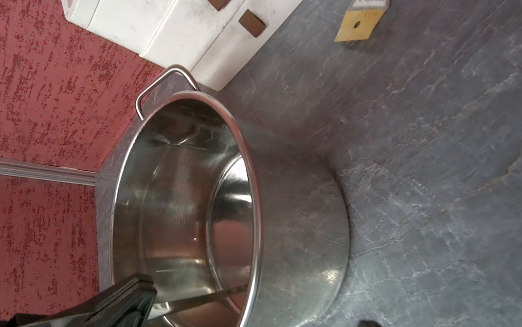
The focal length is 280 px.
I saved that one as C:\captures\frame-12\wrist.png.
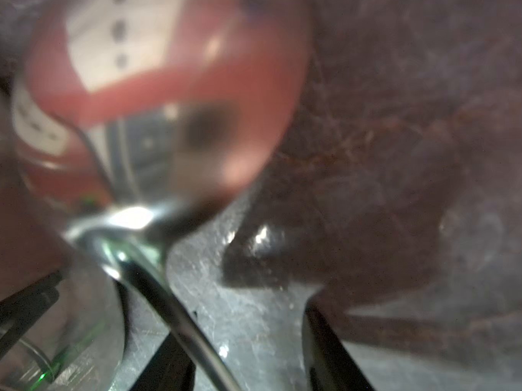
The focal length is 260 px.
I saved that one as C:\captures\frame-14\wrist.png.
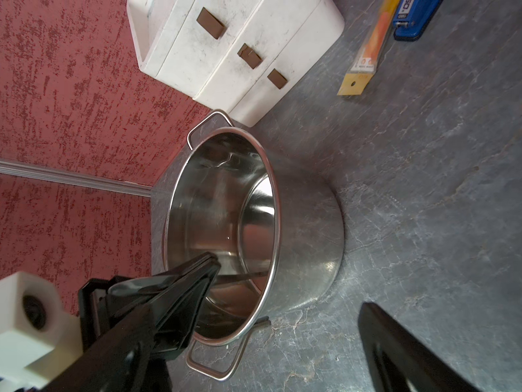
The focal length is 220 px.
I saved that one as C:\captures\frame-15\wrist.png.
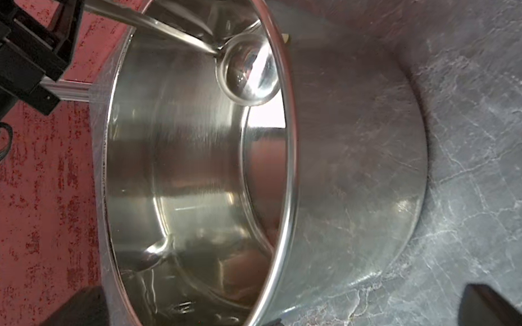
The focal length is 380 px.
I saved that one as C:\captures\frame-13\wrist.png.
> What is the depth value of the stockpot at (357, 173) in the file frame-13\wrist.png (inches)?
Maybe 9.1in.
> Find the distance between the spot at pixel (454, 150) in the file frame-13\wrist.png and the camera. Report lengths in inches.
Estimated at 11.4in.
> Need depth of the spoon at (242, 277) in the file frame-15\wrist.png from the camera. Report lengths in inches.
It's roughly 17.1in from the lens.
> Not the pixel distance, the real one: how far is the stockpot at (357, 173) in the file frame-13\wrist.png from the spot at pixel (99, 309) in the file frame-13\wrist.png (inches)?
It comes to 6.5in.
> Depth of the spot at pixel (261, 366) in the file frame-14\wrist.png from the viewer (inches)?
Maybe 4.7in.
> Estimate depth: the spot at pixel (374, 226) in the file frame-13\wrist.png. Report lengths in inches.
The camera is 10.1in from the spot at pixel (374, 226) in the file frame-13\wrist.png.
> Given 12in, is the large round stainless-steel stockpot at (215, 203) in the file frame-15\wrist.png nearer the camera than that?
No.
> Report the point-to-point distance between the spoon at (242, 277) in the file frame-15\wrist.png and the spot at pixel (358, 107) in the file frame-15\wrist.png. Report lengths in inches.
I'd say 13.7in.
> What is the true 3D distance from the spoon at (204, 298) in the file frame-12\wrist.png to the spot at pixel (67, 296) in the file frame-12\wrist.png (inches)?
23.4in or so.
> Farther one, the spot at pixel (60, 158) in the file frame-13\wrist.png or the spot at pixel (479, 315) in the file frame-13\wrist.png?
The spot at pixel (60, 158) in the file frame-13\wrist.png is the more distant one.
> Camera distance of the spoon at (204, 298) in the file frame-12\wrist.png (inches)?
About 15.0in from the camera.
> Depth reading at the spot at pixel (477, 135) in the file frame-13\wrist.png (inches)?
That's 10.9in.
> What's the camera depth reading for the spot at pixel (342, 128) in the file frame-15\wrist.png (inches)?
It's roughly 14.4in from the lens.
